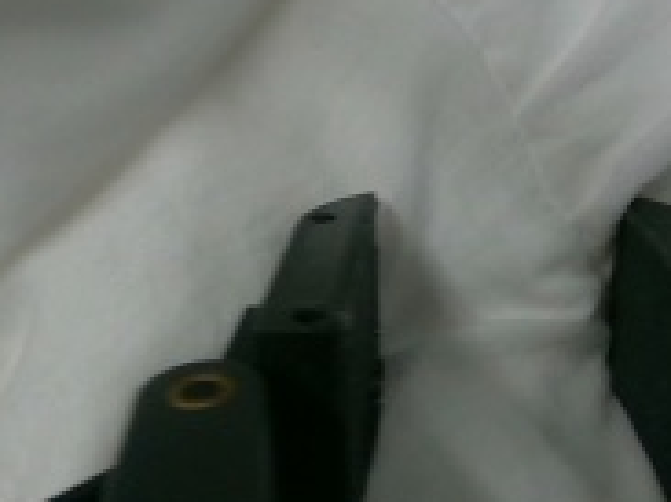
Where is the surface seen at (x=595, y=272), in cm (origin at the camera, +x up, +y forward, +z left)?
(-0.3, 11.6, -3.9)

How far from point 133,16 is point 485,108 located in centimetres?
7.2

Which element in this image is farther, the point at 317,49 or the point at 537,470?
the point at 317,49

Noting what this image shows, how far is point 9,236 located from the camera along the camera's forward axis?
160mm

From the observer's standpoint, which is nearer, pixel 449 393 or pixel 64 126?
pixel 449 393

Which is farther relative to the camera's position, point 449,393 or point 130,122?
point 130,122

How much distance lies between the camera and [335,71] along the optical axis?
0.479 ft

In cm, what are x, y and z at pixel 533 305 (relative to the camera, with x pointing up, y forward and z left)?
(-0.8, 11.5, -2.9)

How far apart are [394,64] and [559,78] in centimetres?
3.0

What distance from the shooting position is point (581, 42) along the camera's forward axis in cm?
12.3

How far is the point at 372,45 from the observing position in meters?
0.143

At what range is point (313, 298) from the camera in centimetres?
7.9

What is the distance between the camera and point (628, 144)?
11.8 cm

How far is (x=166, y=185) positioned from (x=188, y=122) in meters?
0.014

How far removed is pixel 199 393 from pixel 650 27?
90 mm

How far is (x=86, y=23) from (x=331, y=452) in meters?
0.115

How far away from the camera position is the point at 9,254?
0.160m

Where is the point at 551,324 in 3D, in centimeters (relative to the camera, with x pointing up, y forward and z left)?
(-1.1, 11.4, -3.2)

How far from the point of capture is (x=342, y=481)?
0.076 m

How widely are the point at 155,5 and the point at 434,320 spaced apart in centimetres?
8.4

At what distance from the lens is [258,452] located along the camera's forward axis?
6.2 cm
